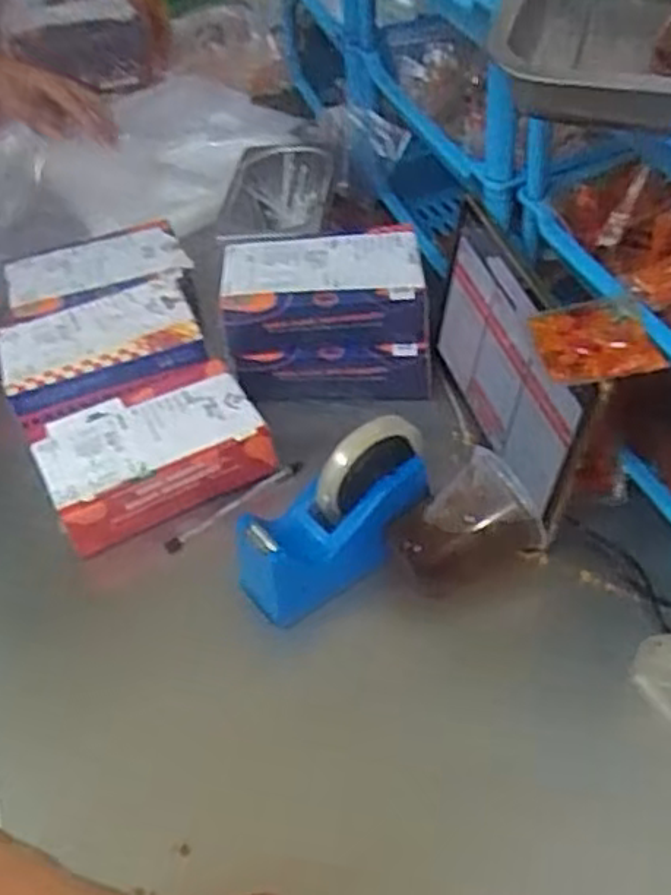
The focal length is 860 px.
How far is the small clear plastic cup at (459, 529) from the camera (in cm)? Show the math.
Opposite edges: (397, 575), (507, 466)
True size ≈ 11.7 cm
Size in pixels = sqrt((507 - 397)^2 + (575 - 466)^2) = 155 px
Distance from the camera = focal length * true size / size in pixels = 860 * 11.7 / 155 = 64.9 cm
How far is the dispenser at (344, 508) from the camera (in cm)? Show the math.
Opposite edges: (240, 583), (423, 441)
True size ≈ 17.5 cm
Size in pixels = sqrt((423 - 240)^2 + (583 - 441)^2) = 232 px
Distance from the camera = focal length * true size / size in pixels = 860 * 17.5 / 232 = 64.9 cm
